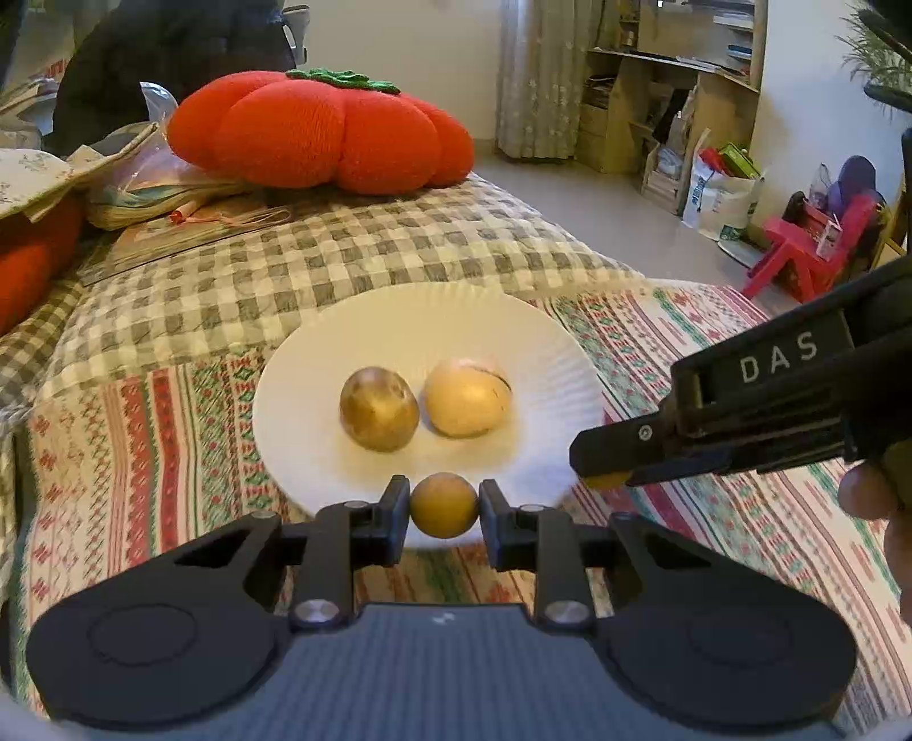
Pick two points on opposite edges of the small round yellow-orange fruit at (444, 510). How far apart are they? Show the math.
Physical size: about 2.1 cm
Edges: (444, 472), (444, 538)
Apparent size = 538 - 472 = 66 px
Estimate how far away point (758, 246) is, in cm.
125.2
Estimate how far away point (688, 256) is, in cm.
119.9
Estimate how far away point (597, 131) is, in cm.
170.1
